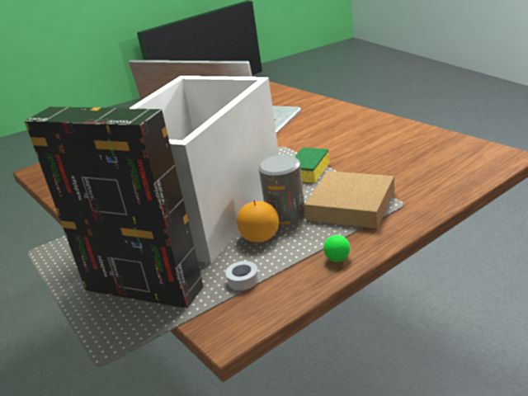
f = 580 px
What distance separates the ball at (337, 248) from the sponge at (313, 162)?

about 30.5 centimeters

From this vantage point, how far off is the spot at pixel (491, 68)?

about 350.6 centimeters

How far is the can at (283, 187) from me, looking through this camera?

about 101.1 centimeters

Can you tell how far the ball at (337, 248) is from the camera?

about 91.6 centimeters

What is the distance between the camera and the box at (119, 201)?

about 82.3 centimeters

